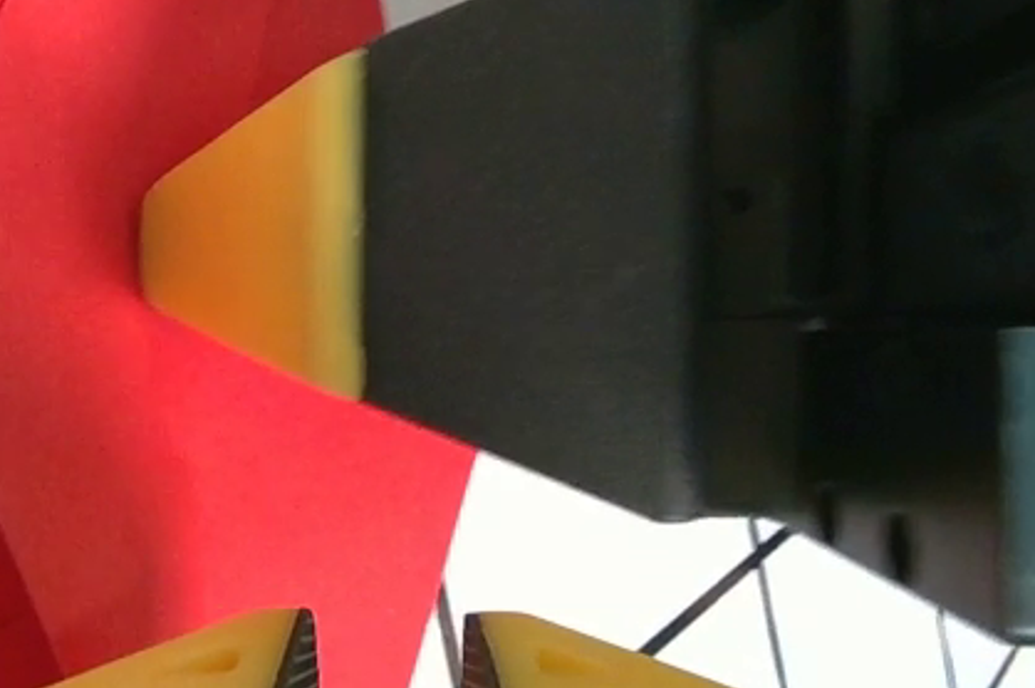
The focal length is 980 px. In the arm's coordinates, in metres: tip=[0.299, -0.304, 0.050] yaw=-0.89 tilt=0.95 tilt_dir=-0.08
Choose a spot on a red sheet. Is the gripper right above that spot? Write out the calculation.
Red sheet: pixel (75, 483)
Going straight down, the gripper lands at: (164, 609)
Gap right in the image ≈ -0.013 m
Gap up in the image ≈ 0.016 m
Image right, in the arm's axes = (cos(yaw), sin(yaw)) = (cos(-0.89), sin(-0.89)) = (0.629, -0.777)
Image up, in the arm's axes = (-sin(yaw), cos(yaw)) = (0.777, 0.629)
Move = gap right · image right + gap up · image up = -0.013 · (0.629, -0.777) + 0.016 · (0.777, 0.629) = (0.004, 0.020) m
New position = tip + move = (0.299, -0.304) + (0.004, 0.020) = (0.303, -0.284) m
Length of the move = √(0.004² + 0.020²) = 0.02040 m
Lined up (within 0.02 m)? 0.02040 ≥ 0.02, so no
